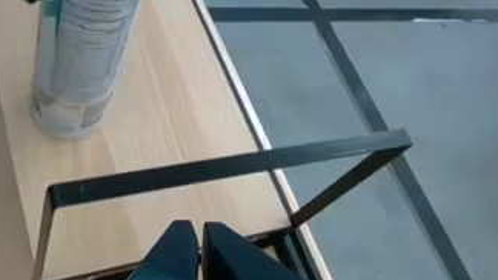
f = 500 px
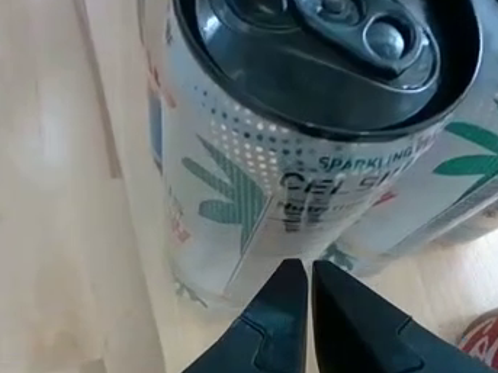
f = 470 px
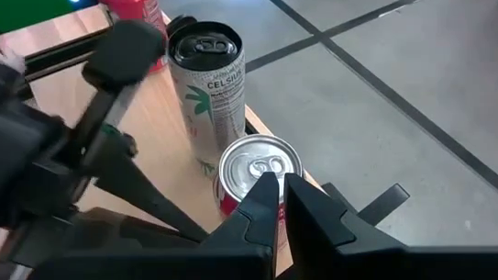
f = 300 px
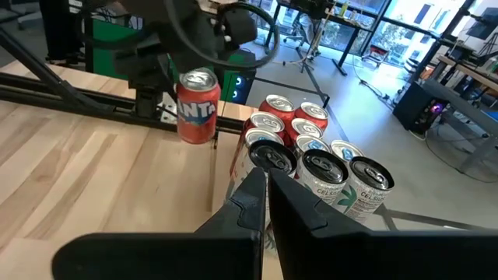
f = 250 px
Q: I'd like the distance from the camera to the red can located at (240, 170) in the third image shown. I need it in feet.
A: 0.6 feet
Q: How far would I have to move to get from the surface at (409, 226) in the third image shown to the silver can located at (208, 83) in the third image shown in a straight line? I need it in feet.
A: 4.0 feet
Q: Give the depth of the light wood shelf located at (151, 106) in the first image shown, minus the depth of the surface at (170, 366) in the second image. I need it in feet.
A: 0.7 feet
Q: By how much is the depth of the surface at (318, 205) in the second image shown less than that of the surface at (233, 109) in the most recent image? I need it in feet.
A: 2.1 feet
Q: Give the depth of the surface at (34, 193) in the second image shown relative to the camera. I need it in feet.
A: 0.9 feet
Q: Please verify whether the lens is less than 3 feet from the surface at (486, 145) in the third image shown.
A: no
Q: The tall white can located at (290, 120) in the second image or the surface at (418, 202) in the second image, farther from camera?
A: the surface at (418, 202) in the second image
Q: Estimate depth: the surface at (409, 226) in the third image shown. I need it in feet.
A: 3.8 feet
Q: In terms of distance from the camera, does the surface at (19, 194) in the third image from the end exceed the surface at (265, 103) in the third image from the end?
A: yes
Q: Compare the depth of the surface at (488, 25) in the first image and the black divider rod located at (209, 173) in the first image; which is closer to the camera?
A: the black divider rod located at (209, 173) in the first image
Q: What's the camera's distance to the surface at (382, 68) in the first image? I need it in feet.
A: 6.7 feet
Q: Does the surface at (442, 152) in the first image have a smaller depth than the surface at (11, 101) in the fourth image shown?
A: no
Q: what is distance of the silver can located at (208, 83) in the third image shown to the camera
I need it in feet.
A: 0.7 feet
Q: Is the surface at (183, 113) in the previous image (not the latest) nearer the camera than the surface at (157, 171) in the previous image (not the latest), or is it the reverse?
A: the surface at (183, 113) in the previous image (not the latest)
